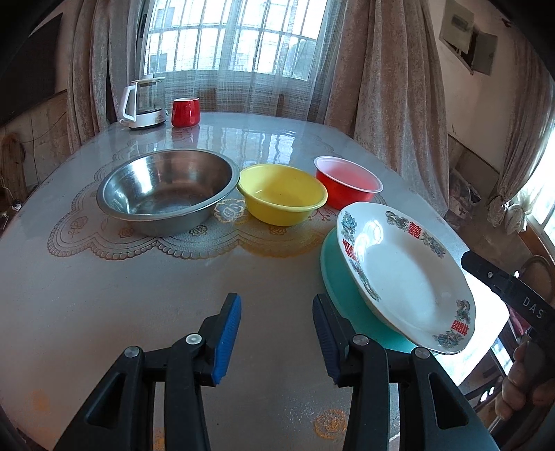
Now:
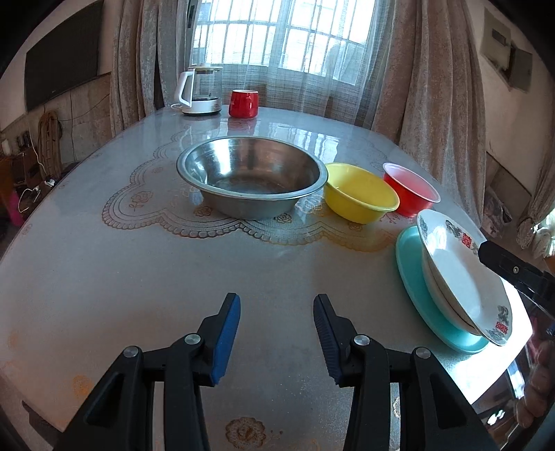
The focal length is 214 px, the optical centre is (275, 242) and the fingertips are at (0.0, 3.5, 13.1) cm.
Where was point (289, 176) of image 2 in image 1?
[207, 185]
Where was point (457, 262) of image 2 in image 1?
[402, 256]
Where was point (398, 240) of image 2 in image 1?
[325, 241]
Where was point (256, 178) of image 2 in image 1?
[180, 191]
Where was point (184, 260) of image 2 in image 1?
[107, 282]
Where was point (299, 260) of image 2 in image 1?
[209, 273]
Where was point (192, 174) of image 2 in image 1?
[111, 201]
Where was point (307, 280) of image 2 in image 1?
[215, 294]
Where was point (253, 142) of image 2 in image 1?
[171, 155]
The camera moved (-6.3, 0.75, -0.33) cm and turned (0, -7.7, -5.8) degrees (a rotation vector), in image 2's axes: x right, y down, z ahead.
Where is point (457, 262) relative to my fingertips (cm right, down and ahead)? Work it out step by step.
Same point in image 1: (402, 256)
Lens distortion: too large to triangulate
Depth by eye ≈ 21.3 cm
Right of the camera ≈ 25.0 cm
Down from the camera ≈ 2.7 cm
From the fingertips = (right, down, depth) − fingertips = (25.0, 2.7, 21.3) − (0.0, 3.5, 13.1) = (25.0, -0.8, 8.2) cm
Between the fingers? no
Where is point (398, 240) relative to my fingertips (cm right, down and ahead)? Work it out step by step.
Same point in image 1: (325, 241)
Lens distortion: too large to triangulate
Depth by eye ≈ 23.2 cm
Right of the camera ≈ 15.1 cm
Down from the camera ≈ -0.2 cm
From the fingertips = (right, down, depth) − fingertips = (15.1, -0.2, 23.2) − (0.0, 3.5, 13.1) = (15.1, -3.7, 10.1) cm
Between the fingers? no
